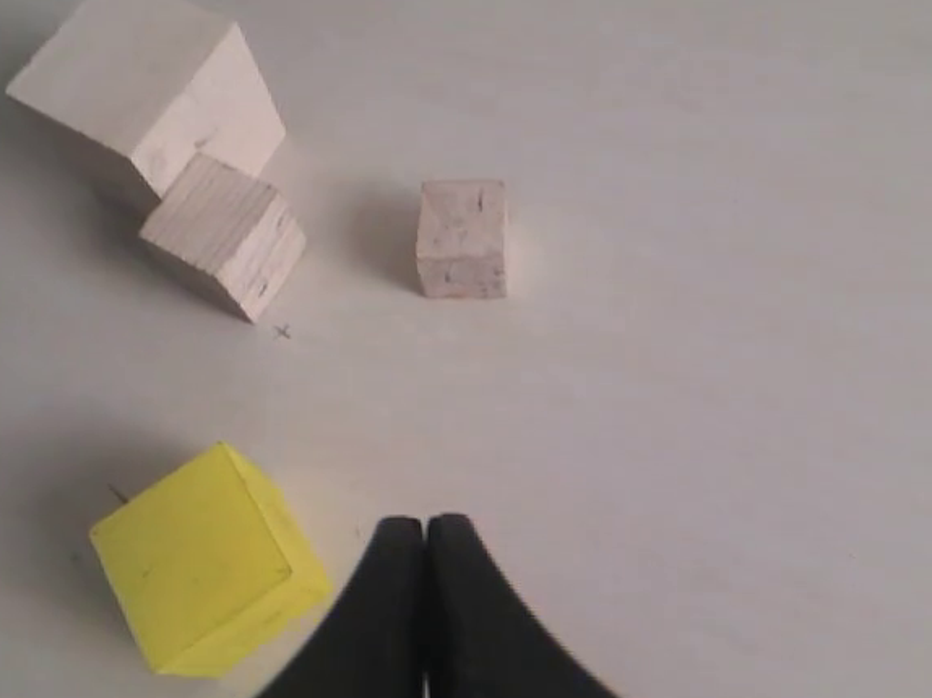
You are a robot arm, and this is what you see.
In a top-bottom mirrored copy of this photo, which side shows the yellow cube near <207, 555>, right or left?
Left.

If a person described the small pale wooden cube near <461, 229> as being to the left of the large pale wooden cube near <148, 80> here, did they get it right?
No.

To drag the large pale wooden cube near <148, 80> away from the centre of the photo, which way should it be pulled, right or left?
Left.

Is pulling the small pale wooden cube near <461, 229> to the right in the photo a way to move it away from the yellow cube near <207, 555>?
Yes.

